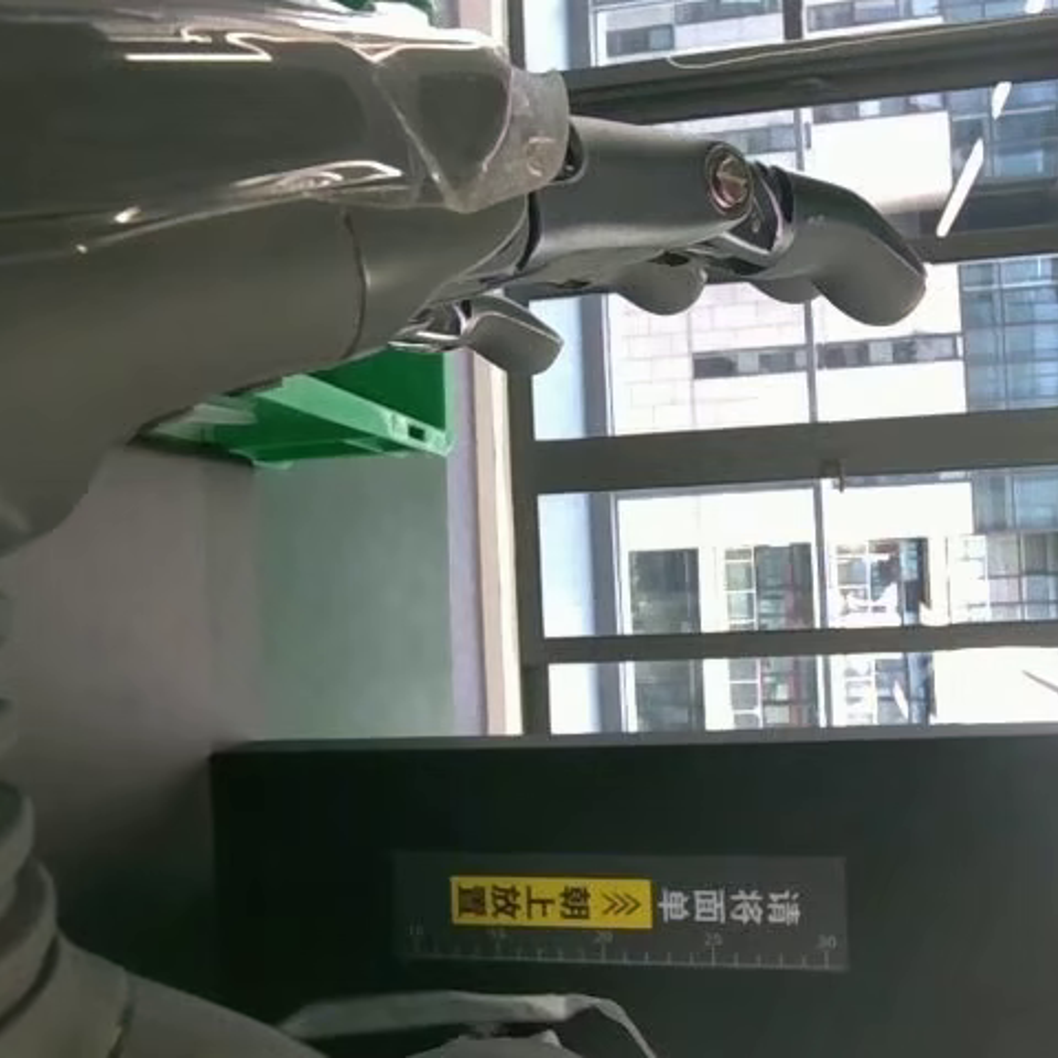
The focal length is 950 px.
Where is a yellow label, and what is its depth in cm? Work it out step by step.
Location: (640, 907)
Edge pixels: (452, 899), (655, 904)
Apparent span = sqrt((655 - 452)**2 + (904 - 899)**2) = 203 px
Physical span ~ 8.5 cm
Distance = focal length * physical span / apparent span = 950 * 8.5 / 203 = 39.8 cm
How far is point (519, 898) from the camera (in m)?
0.38
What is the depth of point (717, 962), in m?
0.37
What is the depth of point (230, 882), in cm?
40.9
